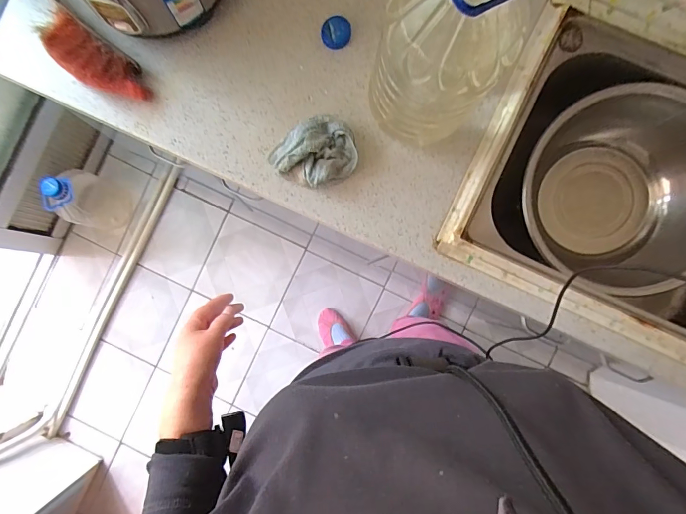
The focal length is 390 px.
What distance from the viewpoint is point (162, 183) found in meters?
1.290

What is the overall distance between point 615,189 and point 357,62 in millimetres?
566

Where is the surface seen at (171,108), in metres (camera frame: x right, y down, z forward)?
(-0.298, -0.254, 0.674)

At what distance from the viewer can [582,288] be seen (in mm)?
684

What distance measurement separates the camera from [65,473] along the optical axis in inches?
44.56

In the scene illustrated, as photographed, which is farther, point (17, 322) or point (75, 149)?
point (17, 322)

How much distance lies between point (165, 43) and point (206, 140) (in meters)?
0.172

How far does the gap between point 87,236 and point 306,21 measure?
1.014 meters

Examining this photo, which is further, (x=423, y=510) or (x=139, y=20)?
(x=139, y=20)

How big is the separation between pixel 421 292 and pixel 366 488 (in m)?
1.110

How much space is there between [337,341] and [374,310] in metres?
0.164

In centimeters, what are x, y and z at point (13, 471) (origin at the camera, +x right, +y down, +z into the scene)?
(-96.4, 62.8, 101.9)

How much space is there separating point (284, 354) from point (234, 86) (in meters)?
0.893

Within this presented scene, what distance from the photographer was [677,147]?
29.95 inches

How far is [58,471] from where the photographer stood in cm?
111.7

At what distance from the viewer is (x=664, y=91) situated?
73.5cm

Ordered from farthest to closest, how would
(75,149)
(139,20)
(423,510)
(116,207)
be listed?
(116,207)
(75,149)
(139,20)
(423,510)

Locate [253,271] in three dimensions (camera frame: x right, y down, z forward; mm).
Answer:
(-315, 54, 1332)

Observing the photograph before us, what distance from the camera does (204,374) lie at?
0.450 metres

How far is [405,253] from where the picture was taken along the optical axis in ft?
2.244

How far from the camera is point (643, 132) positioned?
0.779 metres

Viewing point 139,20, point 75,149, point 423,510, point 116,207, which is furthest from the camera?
point 116,207

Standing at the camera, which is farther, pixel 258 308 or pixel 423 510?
pixel 258 308
